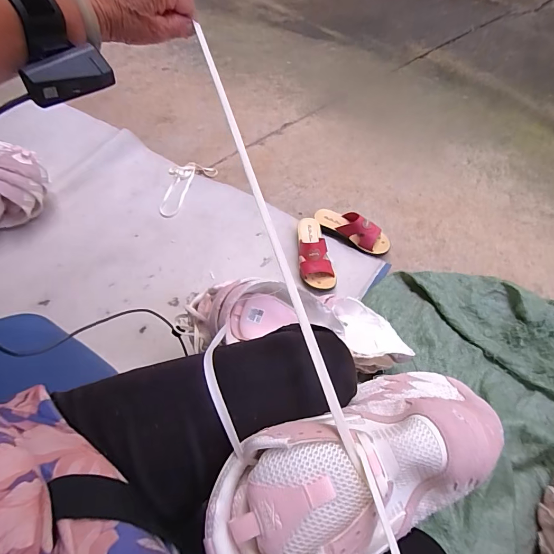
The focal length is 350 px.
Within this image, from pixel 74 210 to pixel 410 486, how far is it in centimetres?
114.7

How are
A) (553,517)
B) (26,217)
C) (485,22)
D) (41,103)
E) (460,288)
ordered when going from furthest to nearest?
(485,22) > (26,217) > (460,288) > (553,517) > (41,103)

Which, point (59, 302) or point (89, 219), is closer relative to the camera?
point (59, 302)

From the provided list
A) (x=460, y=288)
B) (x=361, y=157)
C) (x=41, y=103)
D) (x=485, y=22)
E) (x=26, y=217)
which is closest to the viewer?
(x=41, y=103)

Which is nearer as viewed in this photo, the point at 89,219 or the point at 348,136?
the point at 89,219

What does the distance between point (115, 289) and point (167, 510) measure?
701 millimetres

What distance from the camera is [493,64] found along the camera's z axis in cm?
154.9

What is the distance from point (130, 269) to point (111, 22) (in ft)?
2.29

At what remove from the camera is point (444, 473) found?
261 millimetres

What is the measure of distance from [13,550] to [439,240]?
3.349 ft

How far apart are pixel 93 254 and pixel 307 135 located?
815 mm

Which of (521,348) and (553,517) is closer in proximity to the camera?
(553,517)

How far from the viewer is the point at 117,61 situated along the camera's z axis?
1.58 m

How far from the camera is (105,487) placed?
0.28m

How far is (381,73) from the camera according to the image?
1563mm

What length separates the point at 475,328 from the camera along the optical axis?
80.3cm

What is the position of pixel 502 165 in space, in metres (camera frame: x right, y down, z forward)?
(0.788, -0.389, 1.143)

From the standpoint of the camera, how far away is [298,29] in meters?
1.82

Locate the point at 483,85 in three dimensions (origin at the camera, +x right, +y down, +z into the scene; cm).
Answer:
(90.5, -83.7, 143.8)

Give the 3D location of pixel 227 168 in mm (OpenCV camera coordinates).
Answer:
(-162, -370, 1203)

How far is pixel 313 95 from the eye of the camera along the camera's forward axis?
1440 mm

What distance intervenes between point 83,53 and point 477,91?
1613mm

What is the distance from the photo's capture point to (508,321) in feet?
2.63
